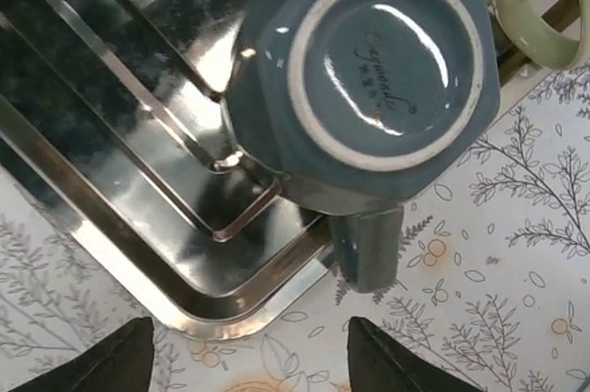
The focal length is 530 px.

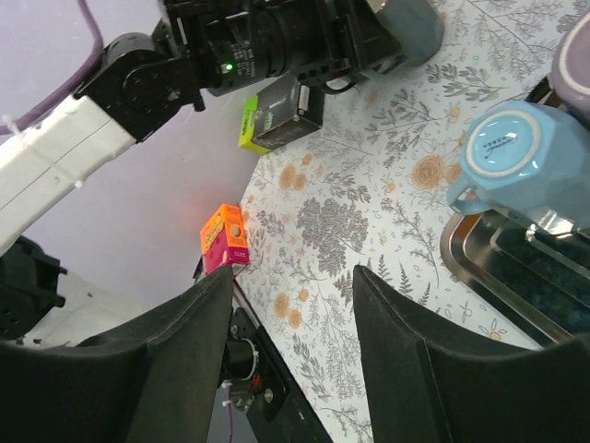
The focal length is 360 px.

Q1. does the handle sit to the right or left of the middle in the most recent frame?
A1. right

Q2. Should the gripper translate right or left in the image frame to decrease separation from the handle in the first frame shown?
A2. right

